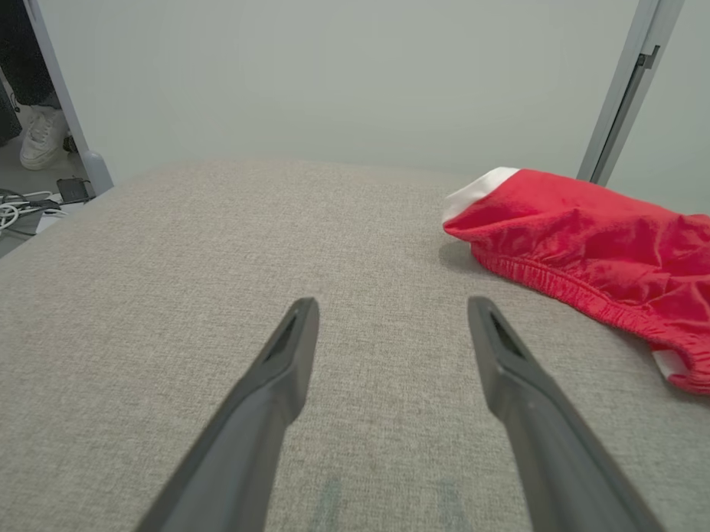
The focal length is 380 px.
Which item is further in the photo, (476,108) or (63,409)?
(476,108)

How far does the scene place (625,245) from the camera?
0.21m

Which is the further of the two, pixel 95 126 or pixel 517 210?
pixel 95 126

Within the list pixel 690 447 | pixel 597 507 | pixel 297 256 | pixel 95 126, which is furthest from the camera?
pixel 95 126

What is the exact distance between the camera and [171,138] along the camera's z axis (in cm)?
77.3

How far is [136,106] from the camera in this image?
2.459 feet

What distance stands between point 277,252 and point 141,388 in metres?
0.12

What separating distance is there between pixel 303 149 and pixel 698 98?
2.309 ft

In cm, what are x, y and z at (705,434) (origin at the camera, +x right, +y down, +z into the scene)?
(16.8, 8.1, 15.3)

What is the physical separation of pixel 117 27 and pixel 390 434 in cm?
81.0

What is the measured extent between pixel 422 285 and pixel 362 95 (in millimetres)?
525

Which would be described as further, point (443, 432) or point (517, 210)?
point (517, 210)

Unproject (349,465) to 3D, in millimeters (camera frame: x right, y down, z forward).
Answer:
(-2, 85, 156)

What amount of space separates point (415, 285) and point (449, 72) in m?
0.52

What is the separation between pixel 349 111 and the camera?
2.240 ft

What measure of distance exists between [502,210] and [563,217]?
0.117ft

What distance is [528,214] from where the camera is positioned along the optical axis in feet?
0.73

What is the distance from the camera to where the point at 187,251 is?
0.29 m

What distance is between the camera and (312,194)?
1.199 feet

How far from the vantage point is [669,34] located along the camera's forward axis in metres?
0.53

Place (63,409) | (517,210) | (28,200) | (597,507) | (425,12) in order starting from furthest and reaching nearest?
(28,200) > (425,12) > (517,210) > (63,409) > (597,507)

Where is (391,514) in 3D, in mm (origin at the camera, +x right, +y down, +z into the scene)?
(14, 98, 142)

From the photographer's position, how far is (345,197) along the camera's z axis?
0.36m
